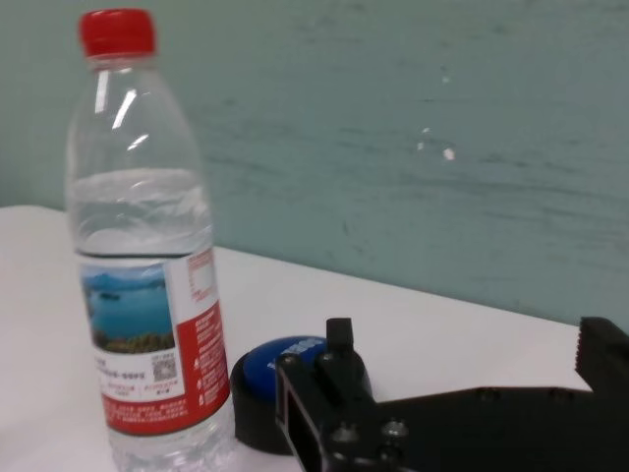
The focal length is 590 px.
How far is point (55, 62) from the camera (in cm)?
80.7
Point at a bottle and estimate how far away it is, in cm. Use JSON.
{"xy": [136, 192], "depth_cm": 25.8}
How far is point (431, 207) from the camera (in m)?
0.505
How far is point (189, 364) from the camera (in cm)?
28.0
